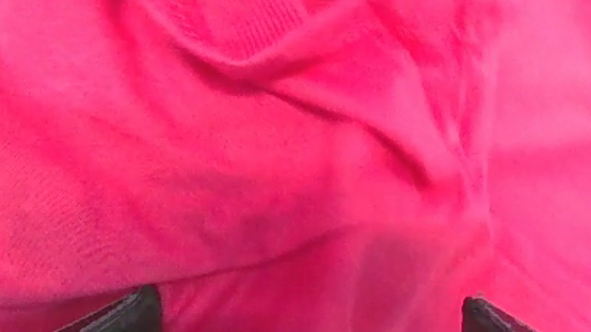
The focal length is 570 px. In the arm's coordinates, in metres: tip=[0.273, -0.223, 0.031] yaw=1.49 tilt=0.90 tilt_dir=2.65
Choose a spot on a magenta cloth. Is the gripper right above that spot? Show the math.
Magenta cloth: at (328, 112)
Going straight down, the gripper lands at: (280, 295)
Gap right in the picture ≈ 0.012 m
Gap up in the picture ≈ 0.052 m
Picture right, in the arm's axes = (cos(yaw), sin(yaw)) = (cos(1.49), sin(1.49)) = (0.081, 0.997)
Picture up, in the arm's axes = (-sin(yaw), cos(yaw)) = (-0.997, 0.081)
Move = gap right × picture right + gap up × picture up = 0.012 × (0.081, 0.997) + 0.052 × (-0.997, 0.081) = (-0.051, 0.016) m
Goal = tip + move = (0.273, -0.223) + (-0.051, 0.016) = (0.222, -0.207) m
Length of the move = √((-0.051)² + 0.016²) = 0.053 m
Lined up (within 0.02 m)? 0.053 ≥ 0.02, so no
